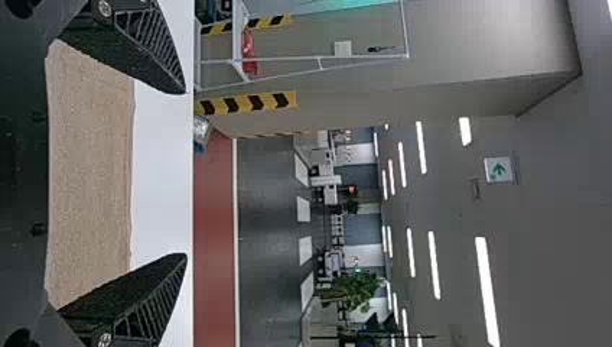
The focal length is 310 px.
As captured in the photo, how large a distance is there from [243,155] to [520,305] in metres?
3.206

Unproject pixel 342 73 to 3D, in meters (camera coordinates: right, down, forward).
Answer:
(0.228, -0.703, 2.224)

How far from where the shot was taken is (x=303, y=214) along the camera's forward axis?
753.9 cm

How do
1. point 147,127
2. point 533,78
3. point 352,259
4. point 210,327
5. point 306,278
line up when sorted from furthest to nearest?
point 352,259
point 306,278
point 210,327
point 533,78
point 147,127

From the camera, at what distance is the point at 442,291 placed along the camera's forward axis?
18.703ft

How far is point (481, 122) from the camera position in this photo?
3.558 metres

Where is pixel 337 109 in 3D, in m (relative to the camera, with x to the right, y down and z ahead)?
(0.207, -0.495, 2.468)

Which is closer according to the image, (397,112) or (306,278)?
(397,112)

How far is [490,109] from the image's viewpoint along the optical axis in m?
2.634

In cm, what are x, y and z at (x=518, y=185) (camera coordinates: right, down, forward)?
(192.2, 12.5, 286.9)

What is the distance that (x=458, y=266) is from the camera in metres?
4.715

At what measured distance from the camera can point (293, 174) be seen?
6.654 metres

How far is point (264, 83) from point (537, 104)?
218.0cm

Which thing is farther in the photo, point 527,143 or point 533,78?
point 527,143

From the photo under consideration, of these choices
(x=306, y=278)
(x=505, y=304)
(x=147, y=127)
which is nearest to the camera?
(x=147, y=127)

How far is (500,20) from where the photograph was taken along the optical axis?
7.017 ft

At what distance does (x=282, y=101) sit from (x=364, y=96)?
59.7 centimetres

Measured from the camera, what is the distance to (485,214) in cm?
361.9

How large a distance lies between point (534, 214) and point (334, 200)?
805.0 cm

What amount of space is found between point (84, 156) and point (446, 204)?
5369mm

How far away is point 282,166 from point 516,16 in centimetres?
408.9

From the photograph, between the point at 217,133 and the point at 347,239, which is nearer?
the point at 217,133

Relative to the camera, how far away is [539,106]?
2.479m
